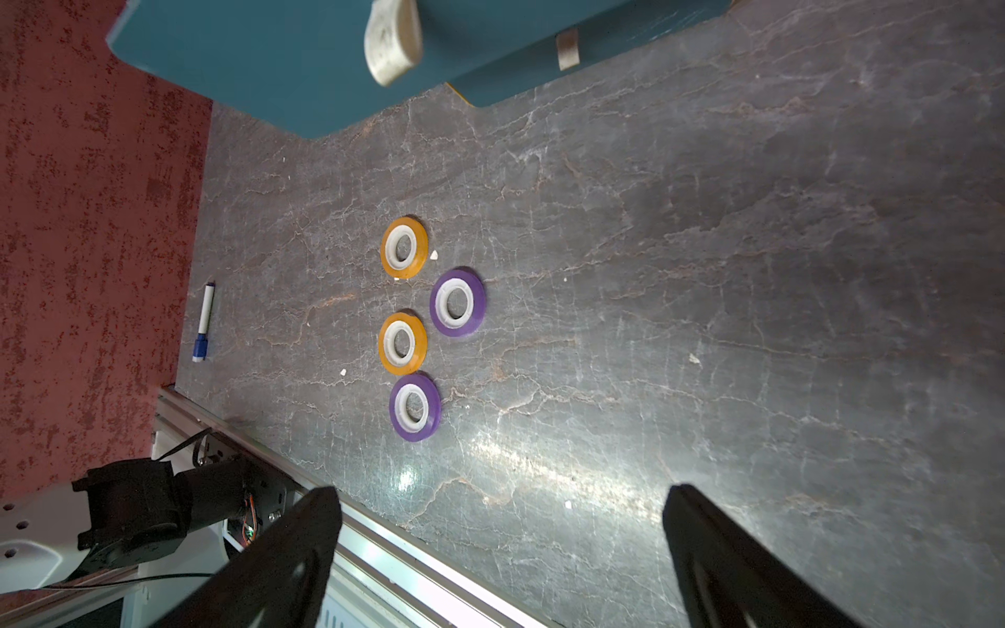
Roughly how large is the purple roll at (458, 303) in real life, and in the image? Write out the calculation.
Actual size ≈ 5.4 cm
Edge pixels: (458, 268), (458, 336)
Size in the image = 336 − 268 = 68 px
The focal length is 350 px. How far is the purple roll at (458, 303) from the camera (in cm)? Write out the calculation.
Depth = focal length × actual size / size in the image = 350 × 5.4 / 68 = 27.8 cm
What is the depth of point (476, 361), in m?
0.292
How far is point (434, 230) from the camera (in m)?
0.324
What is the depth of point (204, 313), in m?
0.522
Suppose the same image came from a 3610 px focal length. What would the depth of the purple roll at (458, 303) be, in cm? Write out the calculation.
Depth = focal length × actual size / size in the image = 3610 × 5.4 / 68 = 286.7 cm
